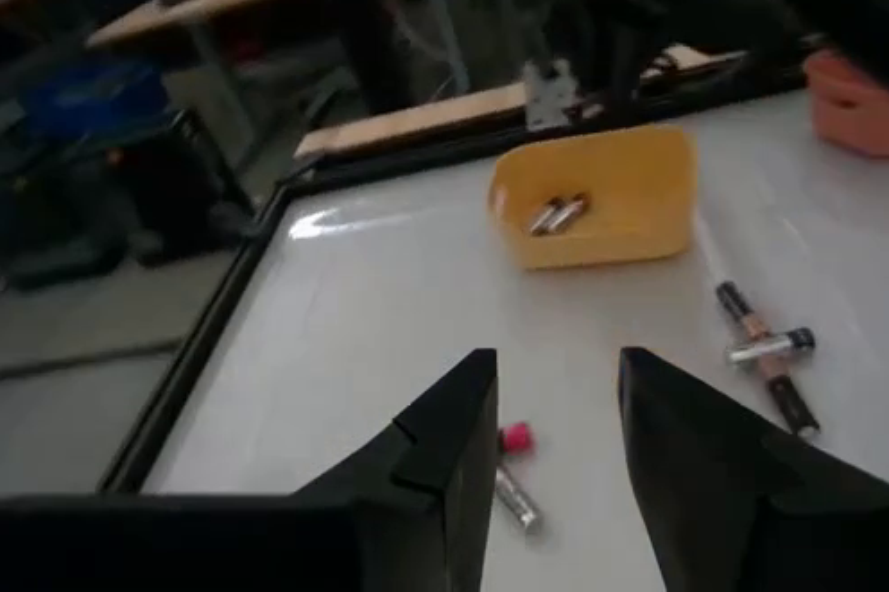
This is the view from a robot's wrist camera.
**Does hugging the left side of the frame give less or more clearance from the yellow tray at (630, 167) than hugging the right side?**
more

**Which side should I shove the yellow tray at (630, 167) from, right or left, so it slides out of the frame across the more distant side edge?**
right

